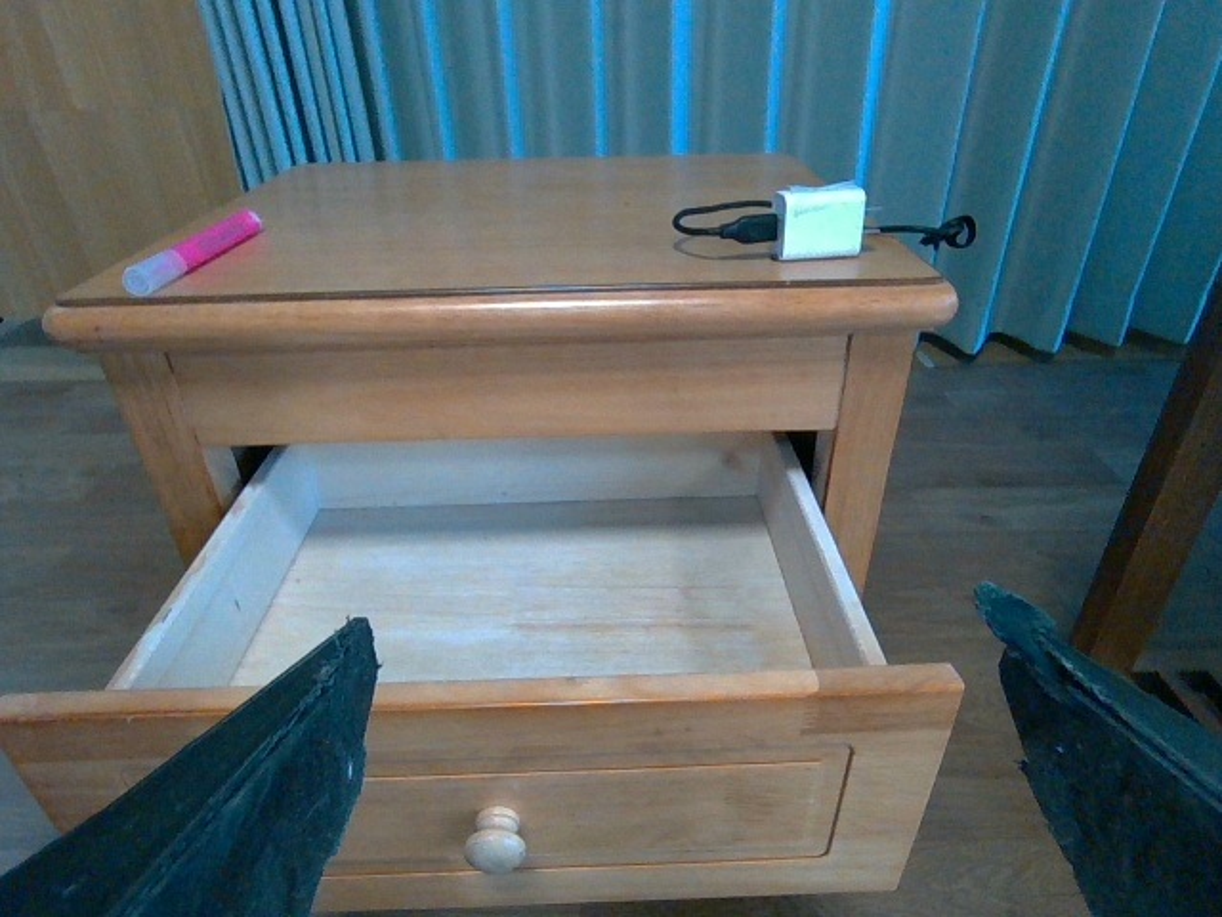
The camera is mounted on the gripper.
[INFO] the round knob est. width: 21 millimetres.
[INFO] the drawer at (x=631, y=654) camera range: 441 millimetres.
